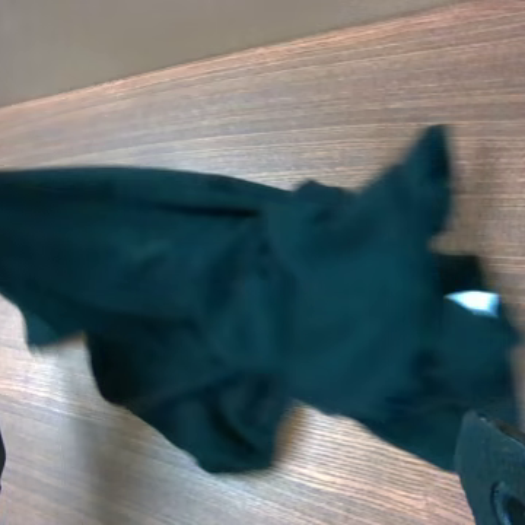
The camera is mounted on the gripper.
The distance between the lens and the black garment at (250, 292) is 37 cm.
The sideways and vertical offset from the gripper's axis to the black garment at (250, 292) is 1 cm right and 10 cm down.
